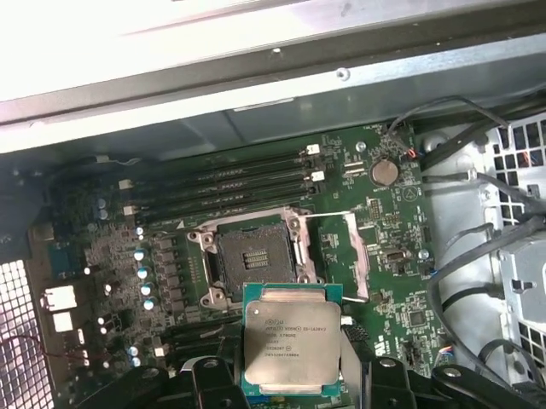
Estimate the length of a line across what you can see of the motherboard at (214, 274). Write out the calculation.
Real size ≈ 28.6 cm
Edges: (90, 291), (430, 246)
Apparent size = √((430 - 90)² + (291 - 246)²) = 343 px
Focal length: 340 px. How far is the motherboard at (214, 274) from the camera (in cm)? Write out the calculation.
Depth = focal length · real size / apparent size = 340 · 28.6 / 343 = 28.3 cm
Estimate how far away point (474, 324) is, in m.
0.29
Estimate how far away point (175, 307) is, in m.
0.28
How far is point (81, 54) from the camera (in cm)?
29.5
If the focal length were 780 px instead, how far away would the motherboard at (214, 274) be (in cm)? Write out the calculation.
Depth = focal length · real size / apparent size = 780 · 28.6 / 343 = 65.0 cm
